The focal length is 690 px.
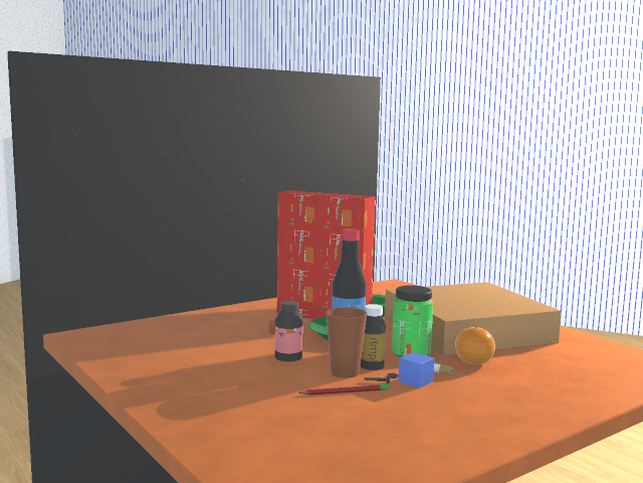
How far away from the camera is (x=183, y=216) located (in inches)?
62.21

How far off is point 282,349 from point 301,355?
0.041 meters

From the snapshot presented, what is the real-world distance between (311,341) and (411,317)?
21.5cm

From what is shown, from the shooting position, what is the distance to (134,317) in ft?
5.070

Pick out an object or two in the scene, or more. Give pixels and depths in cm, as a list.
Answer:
- pencil (346,389): 107.1 cm
- box (490,314): 129.3 cm
- bottle (374,339): 116.4 cm
- cup (346,340): 111.8 cm

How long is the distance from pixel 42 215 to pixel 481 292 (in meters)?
0.922

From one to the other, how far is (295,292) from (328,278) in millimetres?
87

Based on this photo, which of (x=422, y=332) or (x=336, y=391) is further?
(x=422, y=332)

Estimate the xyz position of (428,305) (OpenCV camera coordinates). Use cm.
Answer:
(18.9, 11.3, 121.7)

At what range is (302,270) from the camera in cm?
146.6

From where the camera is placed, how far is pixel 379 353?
1.171 metres

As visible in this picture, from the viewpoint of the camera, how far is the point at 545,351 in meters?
1.288

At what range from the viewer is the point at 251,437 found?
917 mm

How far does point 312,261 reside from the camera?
1.452 metres

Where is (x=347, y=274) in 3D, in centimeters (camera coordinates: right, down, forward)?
(4.4, 5.6, 118.9)

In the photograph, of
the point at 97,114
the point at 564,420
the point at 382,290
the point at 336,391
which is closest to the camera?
the point at 564,420

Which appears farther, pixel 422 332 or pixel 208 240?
pixel 208 240

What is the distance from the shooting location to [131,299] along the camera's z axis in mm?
1535
